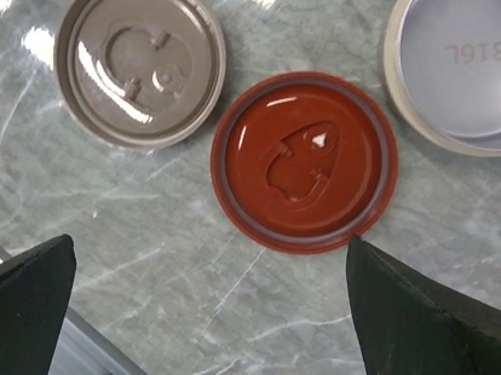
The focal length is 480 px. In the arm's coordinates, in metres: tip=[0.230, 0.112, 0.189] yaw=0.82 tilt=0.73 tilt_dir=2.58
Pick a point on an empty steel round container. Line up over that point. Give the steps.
Empty steel round container: pixel (500, 40)
Going straight down, the gripper lands at: (264, 175)
Offset right in the picture: about 0.139 m
Offset up in the picture: about 0.084 m
Picture right, in the arm's axes = (cos(yaw), sin(yaw)) = (cos(0.82), sin(0.82)) = (0.682, 0.731)
Picture up, in the arm's axes = (-sin(yaw), cos(yaw)) = (-0.731, 0.682)
Move = offset right * picture right + offset up * picture up = 0.139 * (0.682, 0.731) + 0.084 * (-0.731, 0.682) = (0.033, 0.159) m
New position = tip + move = (0.230, 0.112) + (0.033, 0.159) = (0.263, 0.271) m
Length of the move = sqrt(0.033^2 + 0.159^2) = 0.162 m
Lined up to begin with (within 0.02 m)? 0.162 >= 0.02, so no
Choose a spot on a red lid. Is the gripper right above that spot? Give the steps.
Red lid: pixel (303, 159)
Going straight down, the gripper lands at: (264, 175)
Offset right in the picture: about 0.025 m
Offset up in the picture: about 0.011 m
Picture right, in the arm's axes = (cos(yaw), sin(yaw)) = (cos(0.82), sin(0.82)) = (0.682, 0.731)
Picture up, in the arm's axes = (-sin(yaw), cos(yaw)) = (-0.731, 0.682)
Move = offset right * picture right + offset up * picture up = 0.025 * (0.682, 0.731) + 0.011 * (-0.731, 0.682) = (0.009, 0.026) m
New position = tip + move = (0.230, 0.112) + (0.009, 0.026) = (0.239, 0.138) m
Length of the move = sqrt(0.009^2 + 0.026^2) = 0.028 m
Lined up (within 0.02 m)? 0.028 >= 0.02, so no
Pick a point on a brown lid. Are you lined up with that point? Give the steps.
Brown lid: pixel (140, 58)
Going straight down, the gripper lands at: (264, 175)
Offset right in the picture: about -0.084 m
Offset up in the picture: about 0.077 m
Picture right, in the arm's axes = (cos(yaw), sin(yaw)) = (cos(0.82), sin(0.82)) = (0.682, 0.731)
Picture up, in the arm's axes = (-sin(yaw), cos(yaw)) = (-0.731, 0.682)
Move = offset right * picture right + offset up * picture up = -0.084 * (0.682, 0.731) + 0.077 * (-0.731, 0.682) = (-0.114, -0.009) m
New position = tip + move = (0.230, 0.112) + (-0.114, -0.009) = (0.116, 0.103) m
Length of the move = sqrt((-0.114)^2 + (-0.009)^2) = 0.114 m
Lined up (within 0.02 m)? 0.114 >= 0.02, so no
